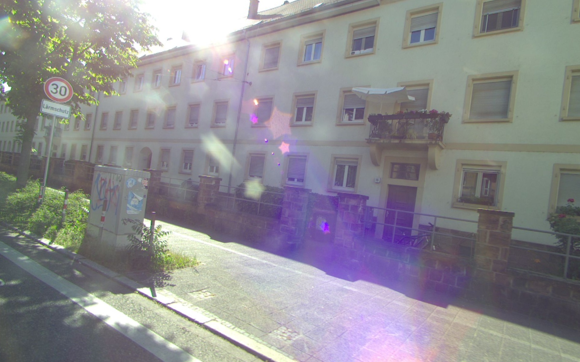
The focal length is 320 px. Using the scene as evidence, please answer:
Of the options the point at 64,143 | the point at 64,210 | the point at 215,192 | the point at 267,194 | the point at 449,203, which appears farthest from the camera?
the point at 64,143

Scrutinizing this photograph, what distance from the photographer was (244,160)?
18121mm

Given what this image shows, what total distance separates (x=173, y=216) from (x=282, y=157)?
6842 mm

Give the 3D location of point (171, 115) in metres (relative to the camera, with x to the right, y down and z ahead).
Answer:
(-8.63, -4.58, 23.37)

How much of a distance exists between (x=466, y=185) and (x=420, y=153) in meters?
1.98

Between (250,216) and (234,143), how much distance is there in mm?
10320

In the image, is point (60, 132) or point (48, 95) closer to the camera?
point (48, 95)

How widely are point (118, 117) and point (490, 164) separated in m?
28.6

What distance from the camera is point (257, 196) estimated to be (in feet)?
32.2

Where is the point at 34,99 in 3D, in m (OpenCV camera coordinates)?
(-7.32, -2.26, 9.22)

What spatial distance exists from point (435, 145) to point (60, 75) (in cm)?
1228

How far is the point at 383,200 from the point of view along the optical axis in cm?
1301

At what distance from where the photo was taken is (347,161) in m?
14.4

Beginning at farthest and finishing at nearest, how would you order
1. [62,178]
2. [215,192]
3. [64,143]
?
[64,143]
[62,178]
[215,192]

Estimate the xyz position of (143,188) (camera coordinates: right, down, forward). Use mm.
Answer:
(-2922, 155, 6330)

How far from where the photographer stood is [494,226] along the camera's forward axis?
18.5ft

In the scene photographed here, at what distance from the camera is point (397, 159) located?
12.9 metres

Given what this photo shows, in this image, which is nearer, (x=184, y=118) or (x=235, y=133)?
(x=235, y=133)

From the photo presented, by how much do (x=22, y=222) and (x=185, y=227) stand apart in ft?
12.6

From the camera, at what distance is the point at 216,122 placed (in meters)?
20.3

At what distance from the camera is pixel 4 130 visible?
2024 inches

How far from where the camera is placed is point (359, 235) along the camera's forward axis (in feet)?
24.1
